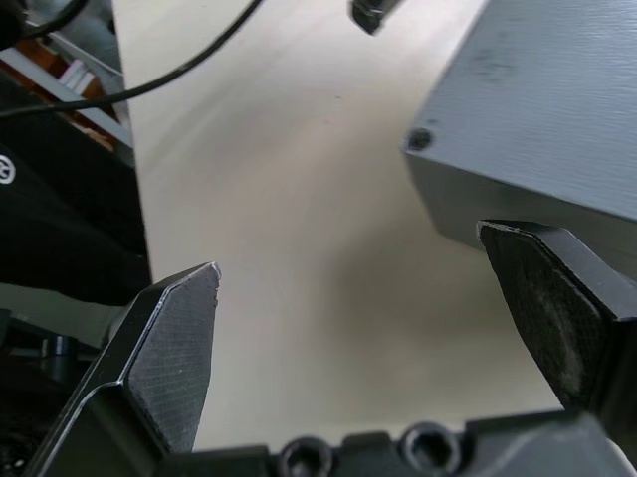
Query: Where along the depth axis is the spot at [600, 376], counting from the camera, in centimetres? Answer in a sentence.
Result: The depth of the spot at [600, 376] is 6.2 centimetres.
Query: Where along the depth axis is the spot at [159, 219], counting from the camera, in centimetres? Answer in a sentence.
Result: The depth of the spot at [159, 219] is 20.3 centimetres.
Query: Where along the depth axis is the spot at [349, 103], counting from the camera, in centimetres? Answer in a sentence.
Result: The depth of the spot at [349, 103] is 18.8 centimetres.
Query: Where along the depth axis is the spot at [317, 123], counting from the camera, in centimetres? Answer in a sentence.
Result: The depth of the spot at [317, 123] is 19.1 centimetres.
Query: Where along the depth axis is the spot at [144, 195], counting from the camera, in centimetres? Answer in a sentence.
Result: The depth of the spot at [144, 195] is 21.6 centimetres.
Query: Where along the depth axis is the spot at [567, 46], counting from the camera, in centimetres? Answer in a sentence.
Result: The depth of the spot at [567, 46] is 10.0 centimetres.
